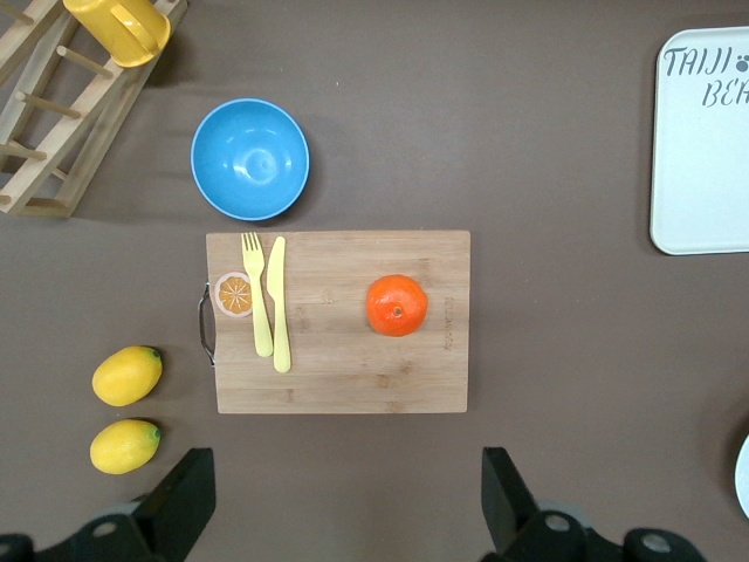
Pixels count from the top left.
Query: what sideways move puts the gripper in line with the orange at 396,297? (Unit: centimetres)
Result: 3.0 cm right
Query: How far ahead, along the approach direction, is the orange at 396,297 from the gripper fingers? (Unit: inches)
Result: 13.9 in
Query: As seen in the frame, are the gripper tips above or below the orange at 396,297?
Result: below
